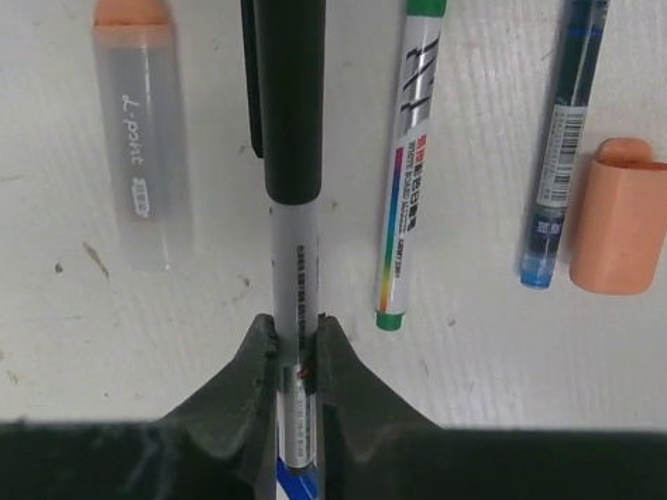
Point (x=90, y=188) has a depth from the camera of 18.8cm.
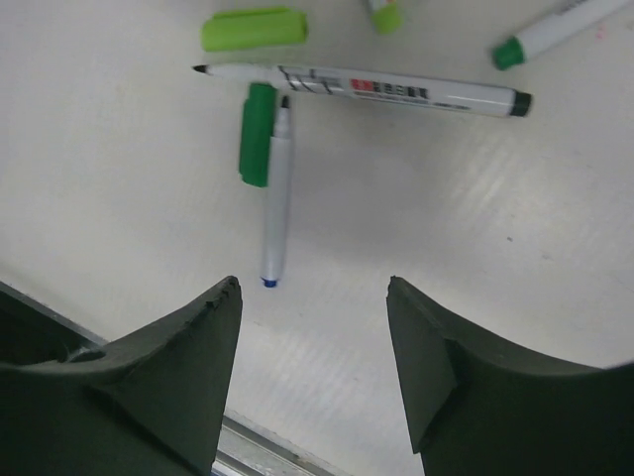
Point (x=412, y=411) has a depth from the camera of 11.1cm.
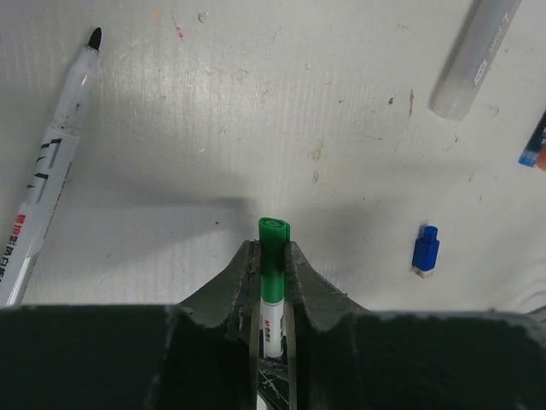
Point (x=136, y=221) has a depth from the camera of 14.2cm.
